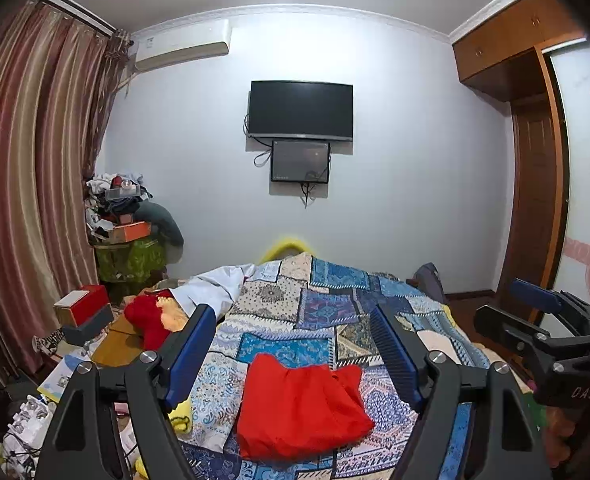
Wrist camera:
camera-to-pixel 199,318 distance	9.6 centimeters
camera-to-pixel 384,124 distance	162.6 centimeters
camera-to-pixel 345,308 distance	79.5 centimeters
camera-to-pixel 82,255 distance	122.2 centimeters
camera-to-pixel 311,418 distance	35.3 centimeters
